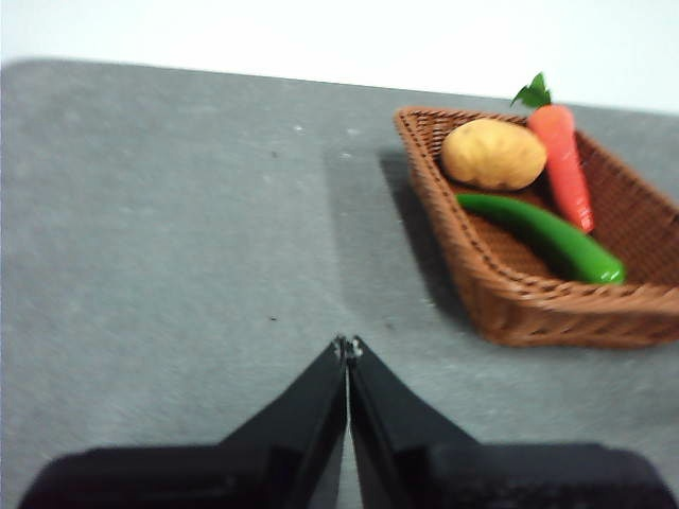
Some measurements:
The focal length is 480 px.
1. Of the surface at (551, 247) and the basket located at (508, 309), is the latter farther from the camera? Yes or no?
no
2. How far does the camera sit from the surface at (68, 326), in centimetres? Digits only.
26.4
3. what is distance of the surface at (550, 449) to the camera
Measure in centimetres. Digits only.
5.6
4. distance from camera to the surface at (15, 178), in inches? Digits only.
14.8
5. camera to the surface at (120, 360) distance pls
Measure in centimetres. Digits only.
25.1
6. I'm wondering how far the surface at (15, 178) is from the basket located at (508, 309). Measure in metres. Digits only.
0.376
